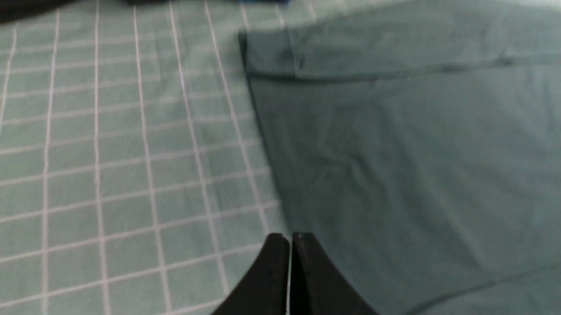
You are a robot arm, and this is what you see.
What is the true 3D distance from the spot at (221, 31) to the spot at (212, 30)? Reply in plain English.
I get 1.1 cm.
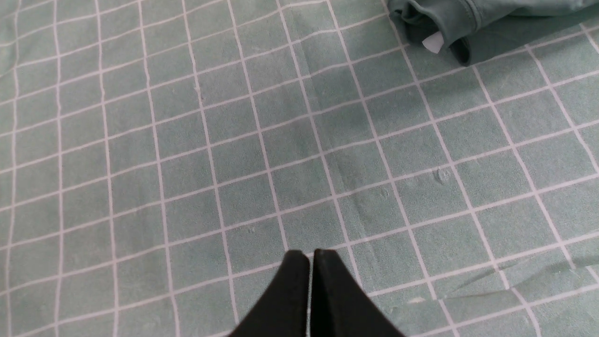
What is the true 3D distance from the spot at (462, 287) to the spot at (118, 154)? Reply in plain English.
I get 31.5 cm.
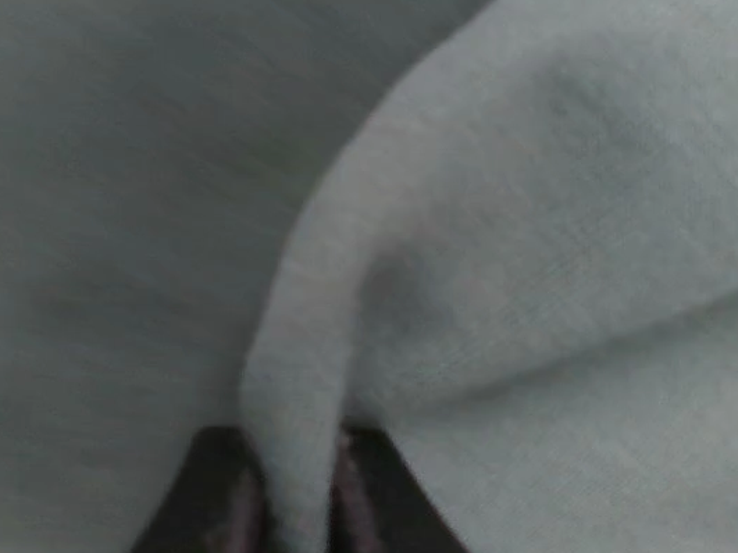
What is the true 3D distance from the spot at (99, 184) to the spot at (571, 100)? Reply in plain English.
I get 5.2 cm.
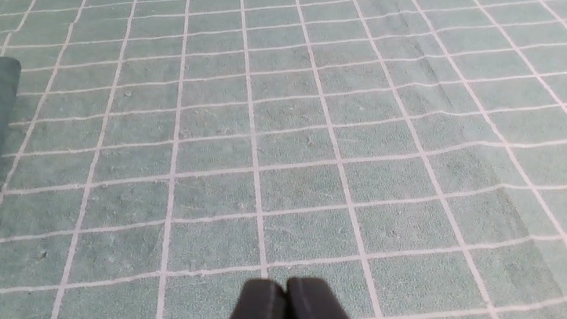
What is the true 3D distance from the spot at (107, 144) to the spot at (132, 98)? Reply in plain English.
I get 6.1 cm.
